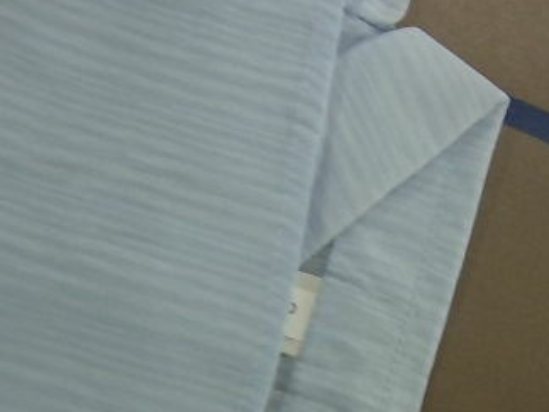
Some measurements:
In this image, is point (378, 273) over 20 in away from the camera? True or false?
False
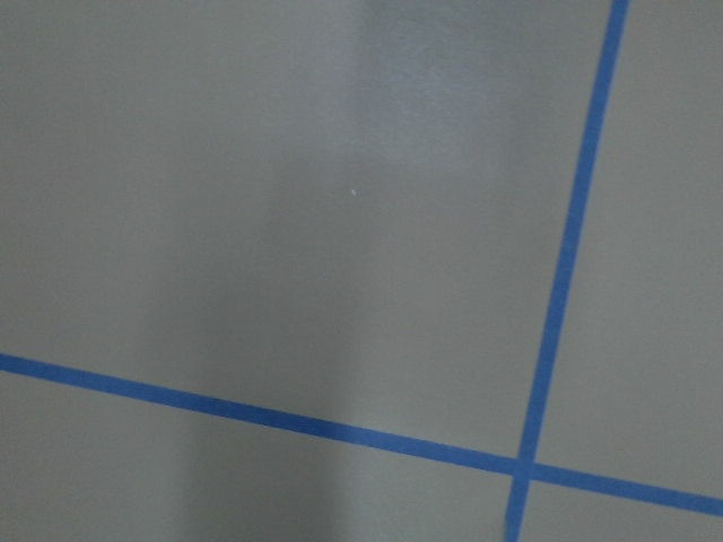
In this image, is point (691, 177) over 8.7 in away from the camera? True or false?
True
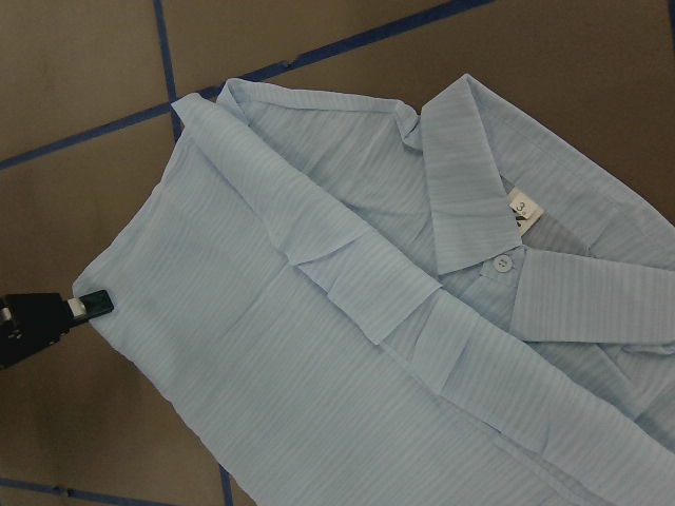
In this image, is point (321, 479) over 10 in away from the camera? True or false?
True
